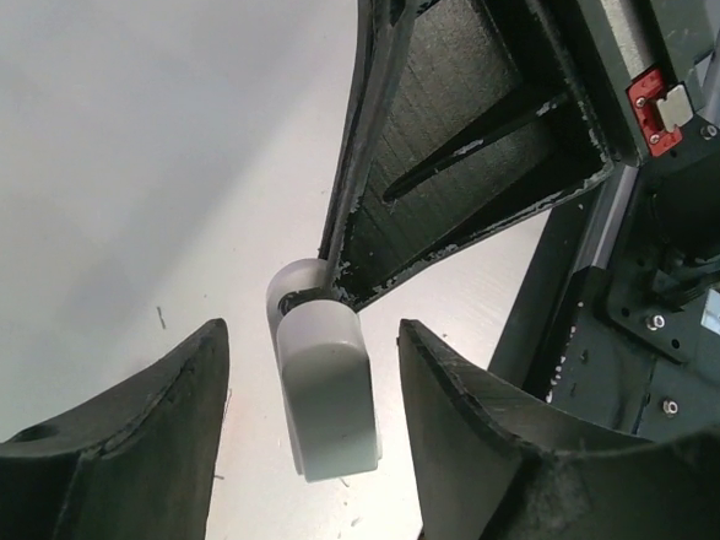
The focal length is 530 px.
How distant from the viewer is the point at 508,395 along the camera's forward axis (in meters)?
0.092

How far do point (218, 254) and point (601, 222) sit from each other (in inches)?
10.44

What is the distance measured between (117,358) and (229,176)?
12.0 cm

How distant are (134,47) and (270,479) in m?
0.262

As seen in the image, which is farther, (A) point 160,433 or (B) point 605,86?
(B) point 605,86

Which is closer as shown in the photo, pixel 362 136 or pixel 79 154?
pixel 362 136

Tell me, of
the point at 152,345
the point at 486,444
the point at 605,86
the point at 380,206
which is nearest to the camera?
the point at 486,444

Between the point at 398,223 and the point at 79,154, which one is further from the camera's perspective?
the point at 79,154

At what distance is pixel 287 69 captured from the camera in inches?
13.29

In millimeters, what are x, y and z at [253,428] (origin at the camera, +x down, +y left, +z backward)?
(82, 56, -270)

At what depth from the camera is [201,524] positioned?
112 millimetres

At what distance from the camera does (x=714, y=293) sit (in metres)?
0.385

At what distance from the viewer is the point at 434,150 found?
13.8cm

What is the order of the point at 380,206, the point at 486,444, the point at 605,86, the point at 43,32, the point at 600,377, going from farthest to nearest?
1. the point at 600,377
2. the point at 43,32
3. the point at 380,206
4. the point at 605,86
5. the point at 486,444

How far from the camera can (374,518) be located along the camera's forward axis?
0.277 meters

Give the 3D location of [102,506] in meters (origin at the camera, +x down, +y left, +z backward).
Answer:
(0.028, 0.031, -0.060)

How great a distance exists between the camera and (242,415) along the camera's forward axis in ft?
0.887

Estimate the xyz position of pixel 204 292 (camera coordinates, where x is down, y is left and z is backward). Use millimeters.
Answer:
(12, 85, -282)

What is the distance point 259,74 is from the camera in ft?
1.084

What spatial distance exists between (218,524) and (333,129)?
234mm

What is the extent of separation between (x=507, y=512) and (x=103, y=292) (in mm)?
251

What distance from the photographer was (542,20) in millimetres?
116
